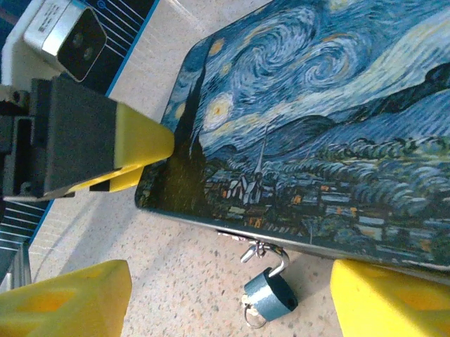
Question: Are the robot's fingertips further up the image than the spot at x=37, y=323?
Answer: Yes.

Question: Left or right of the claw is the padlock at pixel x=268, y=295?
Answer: Right, that's it.

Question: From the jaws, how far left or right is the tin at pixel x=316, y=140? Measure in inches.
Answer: 1.2 inches right.

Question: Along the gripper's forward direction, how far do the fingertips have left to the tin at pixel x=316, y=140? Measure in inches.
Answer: 1.0 inches forward.

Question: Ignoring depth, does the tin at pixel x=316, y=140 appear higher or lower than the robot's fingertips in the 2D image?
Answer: In the 2D image, the tin at pixel x=316, y=140 appears higher than the robot's fingertips.

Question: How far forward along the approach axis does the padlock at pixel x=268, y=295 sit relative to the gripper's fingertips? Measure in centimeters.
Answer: Roughly 3.3 centimeters.

